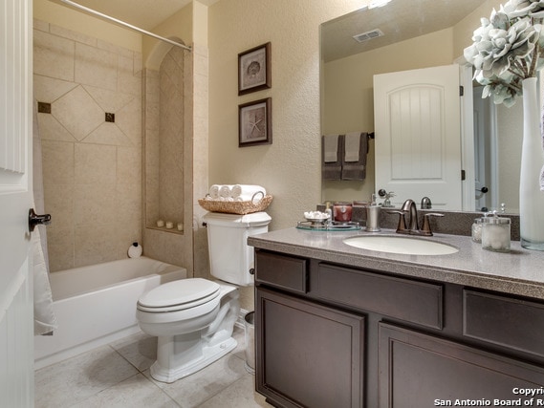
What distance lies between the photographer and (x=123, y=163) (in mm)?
2843

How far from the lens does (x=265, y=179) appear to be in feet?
6.76

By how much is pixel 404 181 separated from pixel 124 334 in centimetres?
211

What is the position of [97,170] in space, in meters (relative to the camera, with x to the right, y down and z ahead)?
(-1.55, -0.30, 2.68)

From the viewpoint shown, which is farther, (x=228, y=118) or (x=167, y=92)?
(x=167, y=92)

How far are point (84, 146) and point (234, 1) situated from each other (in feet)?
5.67

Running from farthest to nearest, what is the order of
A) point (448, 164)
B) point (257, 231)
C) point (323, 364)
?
1. point (257, 231)
2. point (448, 164)
3. point (323, 364)

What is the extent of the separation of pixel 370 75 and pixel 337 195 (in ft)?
2.21

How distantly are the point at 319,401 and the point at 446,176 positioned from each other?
44.1 inches

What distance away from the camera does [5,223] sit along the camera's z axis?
0.56 m

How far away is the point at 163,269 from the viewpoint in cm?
263

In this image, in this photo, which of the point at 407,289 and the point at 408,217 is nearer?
the point at 407,289

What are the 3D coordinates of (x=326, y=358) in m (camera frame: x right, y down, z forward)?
(0.20, 0.57, 1.09)

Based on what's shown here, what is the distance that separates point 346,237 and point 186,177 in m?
1.55

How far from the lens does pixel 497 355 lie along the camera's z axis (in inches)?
29.1

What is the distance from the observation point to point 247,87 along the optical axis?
2129 millimetres

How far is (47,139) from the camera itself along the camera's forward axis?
7.93ft

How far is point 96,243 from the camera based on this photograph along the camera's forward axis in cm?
268

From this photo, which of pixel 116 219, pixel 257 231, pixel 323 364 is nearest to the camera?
pixel 323 364

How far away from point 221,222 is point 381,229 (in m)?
0.98

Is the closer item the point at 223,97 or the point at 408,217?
the point at 408,217

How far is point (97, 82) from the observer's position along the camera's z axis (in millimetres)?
2664

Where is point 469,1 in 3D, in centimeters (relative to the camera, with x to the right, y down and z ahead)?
(90, -92, 131)
